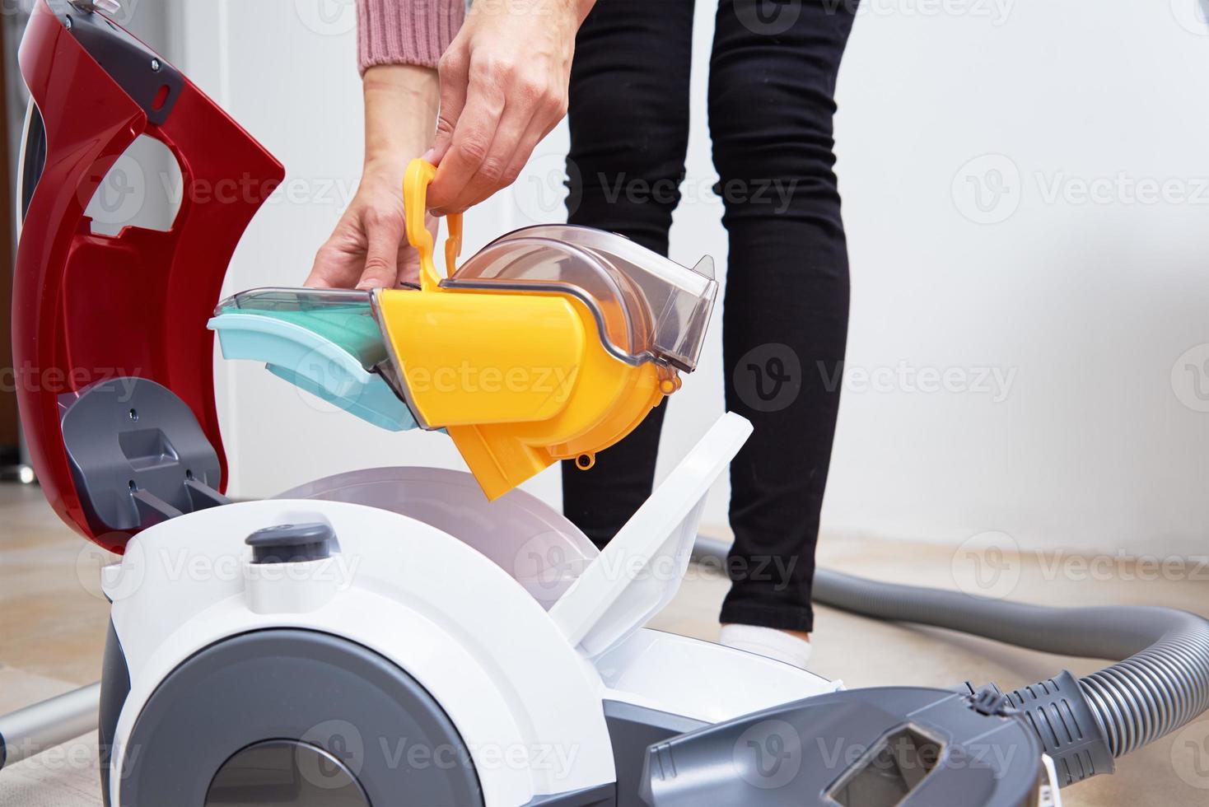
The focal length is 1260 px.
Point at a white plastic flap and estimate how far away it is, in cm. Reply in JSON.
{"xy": [647, 550], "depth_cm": 74.1}
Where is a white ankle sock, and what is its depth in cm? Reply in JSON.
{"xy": [767, 643], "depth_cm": 100.1}
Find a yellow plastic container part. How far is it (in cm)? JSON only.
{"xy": [538, 341], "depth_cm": 74.7}
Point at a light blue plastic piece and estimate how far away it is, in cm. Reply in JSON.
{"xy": [312, 365], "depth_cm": 78.8}
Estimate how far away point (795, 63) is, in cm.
106.5
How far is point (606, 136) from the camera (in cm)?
116.7
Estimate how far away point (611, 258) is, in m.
0.81
